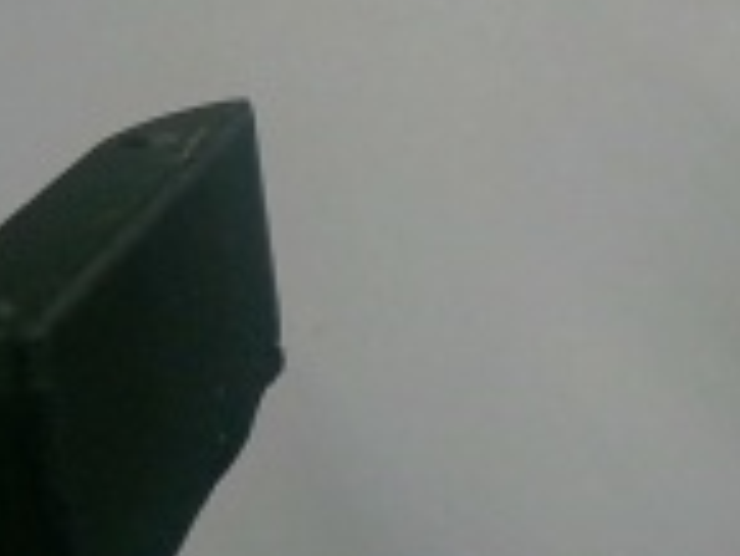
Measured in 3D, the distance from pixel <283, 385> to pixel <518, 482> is 4.6 cm.
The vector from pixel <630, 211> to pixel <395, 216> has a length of 4.2 cm.
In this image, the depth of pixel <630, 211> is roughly 17.0 cm.
